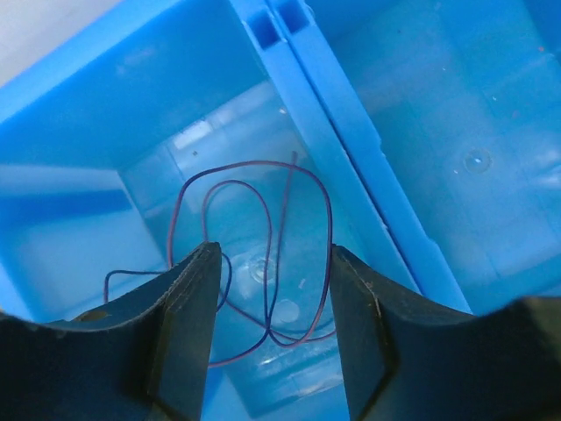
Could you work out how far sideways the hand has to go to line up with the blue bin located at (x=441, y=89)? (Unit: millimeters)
103 to the right
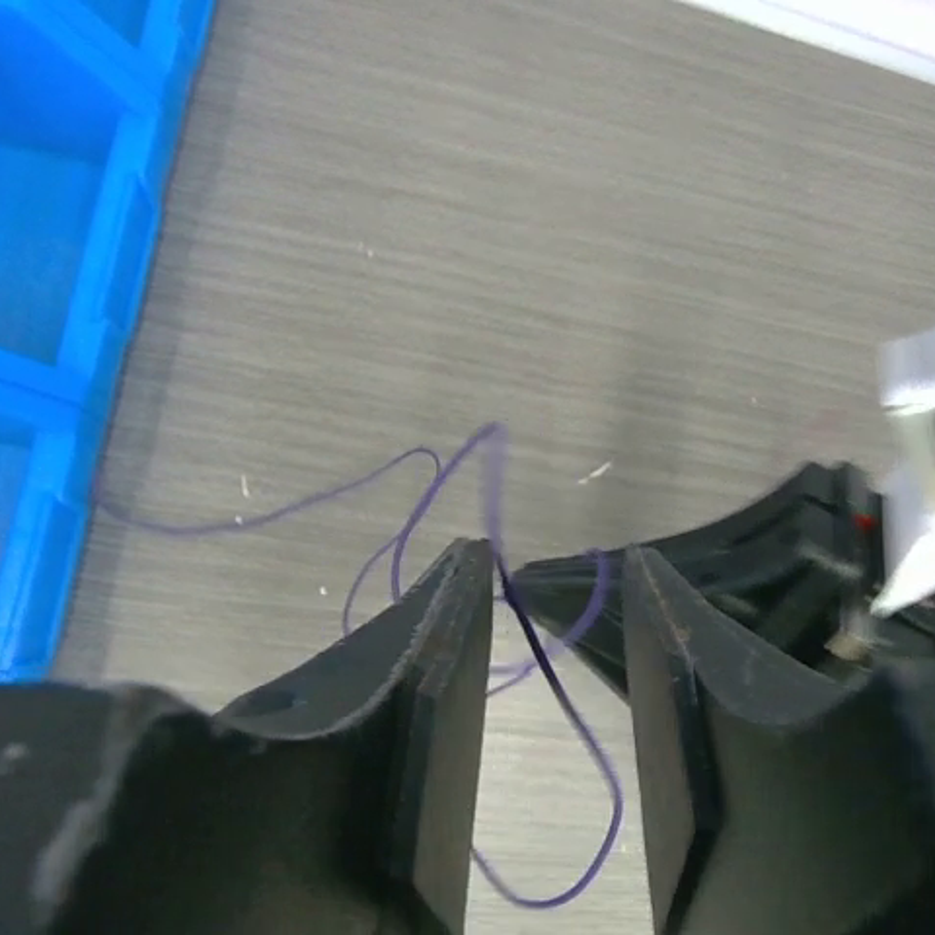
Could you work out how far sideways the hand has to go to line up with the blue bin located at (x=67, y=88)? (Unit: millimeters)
223 to the left
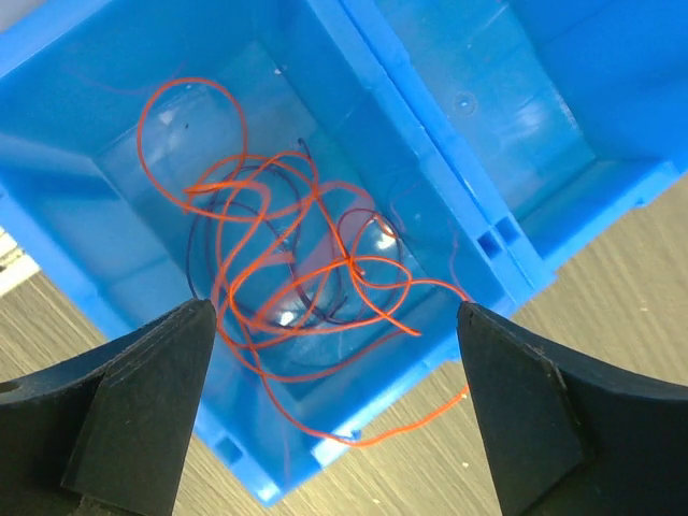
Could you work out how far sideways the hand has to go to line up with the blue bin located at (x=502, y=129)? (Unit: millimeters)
114 to the right
